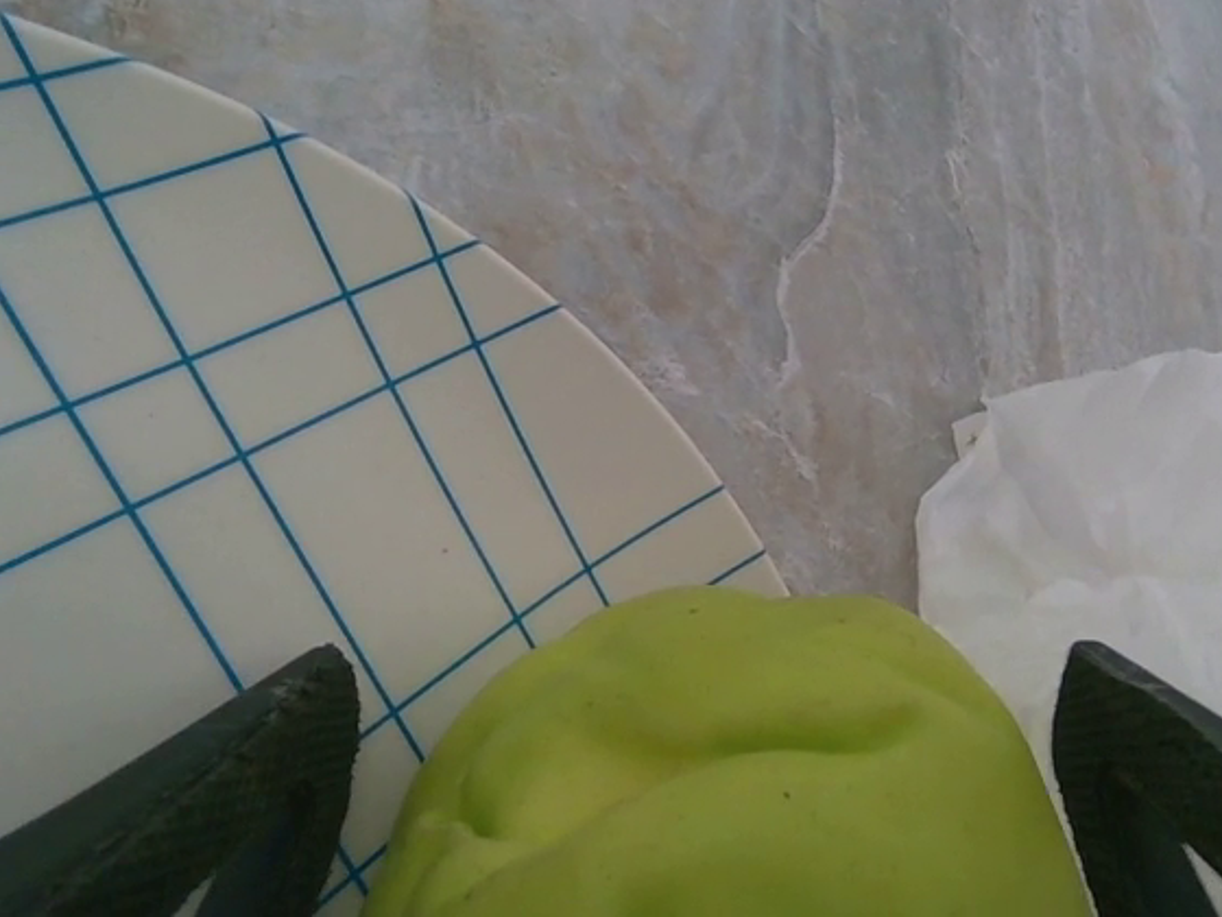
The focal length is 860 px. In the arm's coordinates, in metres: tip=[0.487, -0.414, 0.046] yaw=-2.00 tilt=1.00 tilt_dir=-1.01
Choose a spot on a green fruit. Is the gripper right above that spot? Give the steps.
Green fruit: at (740, 787)
Where the gripper would land: (705, 691)
Gap right in the image ≈ -0.018 m (as if seen from straight overhead; perspective puts the point's pixel right of the landing spot)
Gap up in the image ≈ -0.006 m
Image right, in the arm's axes = (cos(yaw), sin(yaw)) = (cos(-2.00), sin(-2.00)) = (-0.416, -0.909)
Image up, in the arm's axes = (-sin(yaw), cos(yaw)) = (0.909, -0.416)
Move = gap right × image right + gap up × image up = -0.018 × (-0.416, -0.909) + (-0.006) × (0.909, -0.416) = (0.002, 0.019) m
New position = tip + move = (0.487, -0.414) + (0.002, 0.019) = (0.489, -0.395) m
Distance to move = √(0.002² + 0.019²) = 0.019 m
Lined up (within 0.02 m)? 0.019 < 0.02, so yes
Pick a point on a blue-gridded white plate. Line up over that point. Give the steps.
Blue-gridded white plate: at (238, 372)
Where the gripper would land: (705, 691)
Gap right in the image ≈ -0.046 m
Gap up in the image ≈ 0.036 m
Image right, in the arm's axes = (cos(yaw), sin(yaw)) = (cos(-2.00), sin(-2.00)) = (-0.416, -0.909)
Image up, in the arm's axes = (-sin(yaw), cos(yaw)) = (0.909, -0.416)
Move = gap right × image right + gap up × image up = -0.046 × (-0.416, -0.909) + 0.036 × (0.909, -0.416) = (0.052, 0.027) m
New position = tip + move = (0.487, -0.414) + (0.052, 0.027) = (0.539, -0.387) m
Distance to move = √(0.052² + 0.027²) = 0.059 m
Lined up before moving (within 0.02 m)? 0.059 ≥ 0.02, so no
